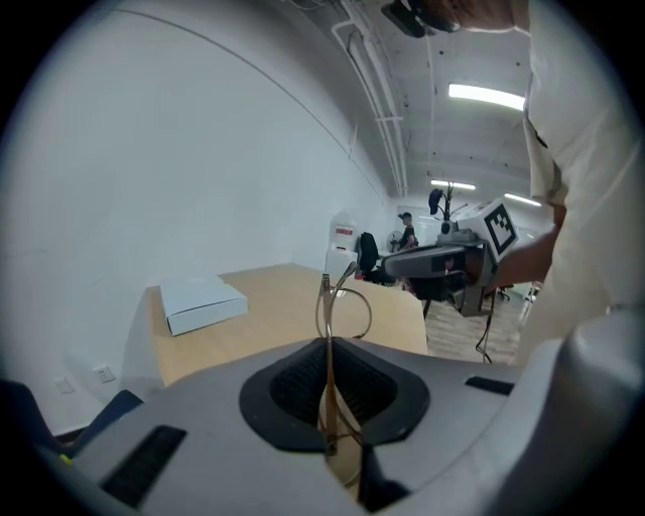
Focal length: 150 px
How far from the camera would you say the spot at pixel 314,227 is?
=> 149 centimeters
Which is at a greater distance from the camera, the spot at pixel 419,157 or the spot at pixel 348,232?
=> the spot at pixel 419,157
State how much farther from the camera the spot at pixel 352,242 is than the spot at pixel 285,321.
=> 129 centimeters
